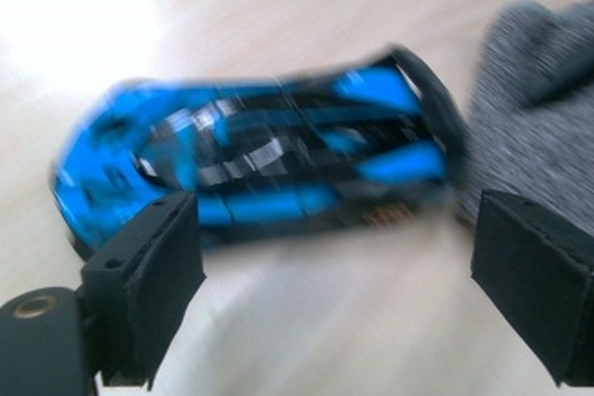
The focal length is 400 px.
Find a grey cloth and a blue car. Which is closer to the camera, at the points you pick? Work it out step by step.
Grey cloth: at (565, 153), depth ≈ 16.0 cm
Blue car: at (320, 151), depth ≈ 13.7 cm
Compare the depths: 13.7 < 16.0
Closer to the camera: blue car
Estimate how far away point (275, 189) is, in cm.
13.1
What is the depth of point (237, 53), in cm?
20.1
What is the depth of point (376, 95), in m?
0.153
